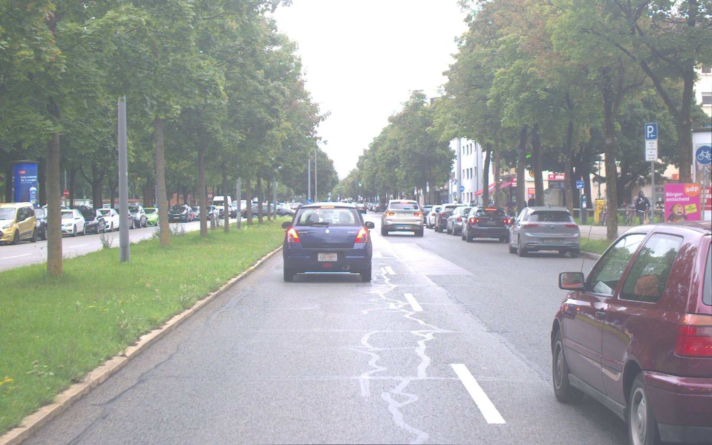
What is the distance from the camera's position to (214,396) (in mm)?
9912

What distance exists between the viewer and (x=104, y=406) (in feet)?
30.4

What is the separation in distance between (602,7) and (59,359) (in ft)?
71.3

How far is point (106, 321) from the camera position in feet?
43.9

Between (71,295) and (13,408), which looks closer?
(13,408)

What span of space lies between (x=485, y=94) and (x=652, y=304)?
4572 centimetres

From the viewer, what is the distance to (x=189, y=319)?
15.2 metres

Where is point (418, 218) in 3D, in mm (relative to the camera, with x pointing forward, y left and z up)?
(56658, -2909, -26)

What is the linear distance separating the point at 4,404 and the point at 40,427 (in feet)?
0.91

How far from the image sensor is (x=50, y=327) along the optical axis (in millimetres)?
13170

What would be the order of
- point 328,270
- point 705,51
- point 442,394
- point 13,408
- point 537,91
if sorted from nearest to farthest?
point 13,408
point 442,394
point 328,270
point 705,51
point 537,91

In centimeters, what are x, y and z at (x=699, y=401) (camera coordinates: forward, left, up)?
(600, -163, -86)

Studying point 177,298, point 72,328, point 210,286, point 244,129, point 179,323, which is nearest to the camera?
point 72,328

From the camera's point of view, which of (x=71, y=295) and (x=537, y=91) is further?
(x=537, y=91)

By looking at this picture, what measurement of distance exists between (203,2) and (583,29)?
11.8 m

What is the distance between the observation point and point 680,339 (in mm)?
6556

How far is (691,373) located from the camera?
608 cm

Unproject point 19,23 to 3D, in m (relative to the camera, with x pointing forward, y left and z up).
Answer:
(11.80, 3.10, 1.79)

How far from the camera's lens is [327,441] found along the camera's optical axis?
7889 millimetres

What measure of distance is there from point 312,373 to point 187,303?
5.37 meters

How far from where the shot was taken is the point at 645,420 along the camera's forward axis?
716cm

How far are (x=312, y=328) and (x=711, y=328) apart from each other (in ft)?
29.9

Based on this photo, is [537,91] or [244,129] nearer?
[244,129]
